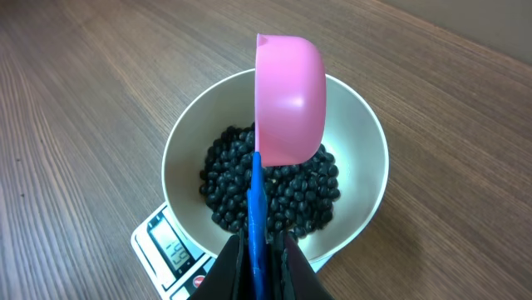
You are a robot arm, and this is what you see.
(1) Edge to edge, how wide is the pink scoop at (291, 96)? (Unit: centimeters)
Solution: 3.5 cm
